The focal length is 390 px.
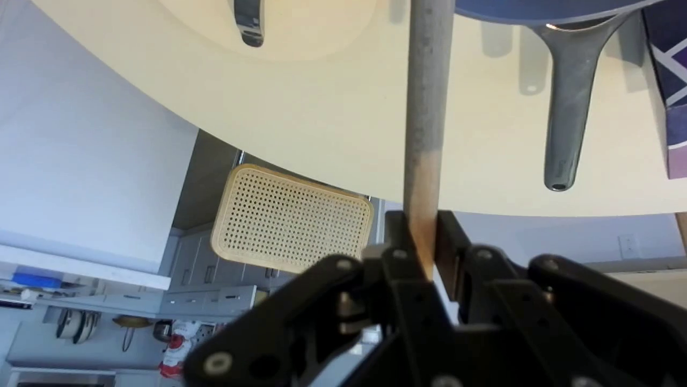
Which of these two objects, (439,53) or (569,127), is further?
(569,127)

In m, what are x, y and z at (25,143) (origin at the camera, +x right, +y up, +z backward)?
(-0.855, 0.136, -1.049)

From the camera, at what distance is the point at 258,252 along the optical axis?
1078mm

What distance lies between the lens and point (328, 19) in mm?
357

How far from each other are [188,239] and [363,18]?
3.877 metres

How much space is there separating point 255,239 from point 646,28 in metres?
0.954

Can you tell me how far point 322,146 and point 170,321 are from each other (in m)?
3.728

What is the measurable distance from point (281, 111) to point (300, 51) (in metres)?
0.140

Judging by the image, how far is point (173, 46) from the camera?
434 millimetres

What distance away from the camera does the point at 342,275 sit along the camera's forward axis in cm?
11.4

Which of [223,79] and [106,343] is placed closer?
[223,79]

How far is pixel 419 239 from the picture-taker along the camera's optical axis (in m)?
0.157

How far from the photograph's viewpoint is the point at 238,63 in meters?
0.447

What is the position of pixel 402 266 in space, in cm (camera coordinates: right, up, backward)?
(1.7, -2.2, -12.1)

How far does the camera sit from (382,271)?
4.79 inches

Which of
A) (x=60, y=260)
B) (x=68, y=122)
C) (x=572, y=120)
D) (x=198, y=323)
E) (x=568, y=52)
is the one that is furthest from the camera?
(x=198, y=323)

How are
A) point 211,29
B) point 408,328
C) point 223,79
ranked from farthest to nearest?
1. point 223,79
2. point 211,29
3. point 408,328

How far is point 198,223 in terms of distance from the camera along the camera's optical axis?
3862mm

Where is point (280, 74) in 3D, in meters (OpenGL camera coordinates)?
(-0.076, 0.139, -0.458)

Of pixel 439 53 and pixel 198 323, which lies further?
pixel 198 323

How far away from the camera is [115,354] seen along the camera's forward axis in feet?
12.344

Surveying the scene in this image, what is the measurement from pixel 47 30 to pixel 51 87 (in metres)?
0.178

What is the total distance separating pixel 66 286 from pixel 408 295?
72.03 inches
